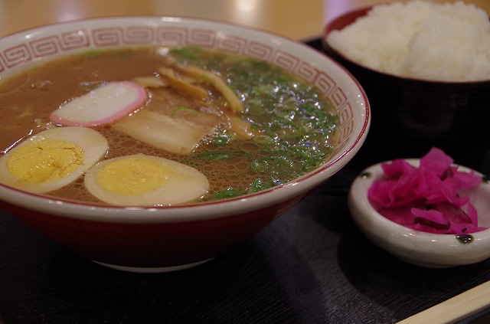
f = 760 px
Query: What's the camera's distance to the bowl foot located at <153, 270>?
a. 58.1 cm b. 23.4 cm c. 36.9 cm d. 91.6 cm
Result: c.
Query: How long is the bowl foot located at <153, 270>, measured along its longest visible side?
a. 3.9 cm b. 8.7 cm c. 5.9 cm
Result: c.
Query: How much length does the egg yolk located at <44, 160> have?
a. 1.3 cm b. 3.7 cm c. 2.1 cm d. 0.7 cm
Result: b.
